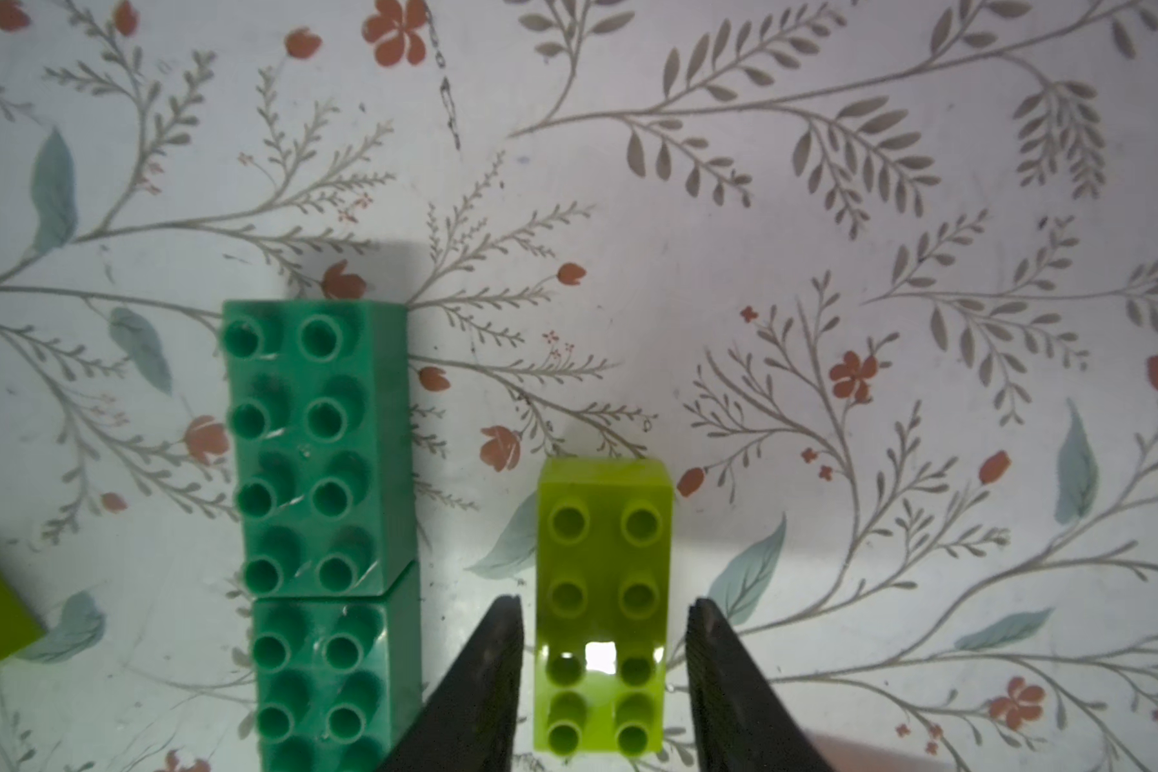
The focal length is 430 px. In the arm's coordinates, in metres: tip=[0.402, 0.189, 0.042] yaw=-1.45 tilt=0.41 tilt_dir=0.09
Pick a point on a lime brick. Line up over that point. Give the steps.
Lime brick: pixel (600, 530)
Spot straight below the gripper: (607, 623)
Error right in the picture: about -0.002 m
Error up in the picture: about 0.020 m
Picture right, in the arm's axes = (cos(yaw), sin(yaw)) = (cos(-1.45), sin(-1.45)) = (0.121, -0.993)
Picture up, in the arm's axes = (-sin(yaw), cos(yaw)) = (0.993, 0.121)
Move = error right * picture right + error up * picture up = -0.002 * (0.121, -0.993) + 0.020 * (0.993, 0.121) = (0.020, 0.004) m
New position = tip + move = (0.402, 0.189) + (0.020, 0.004) = (0.422, 0.193) m
Distance to move = sqrt(0.020^2 + 0.004^2) = 0.02040 m
Lined up before the move (within 0.02 m)? 0.02040 >= 0.02, so no
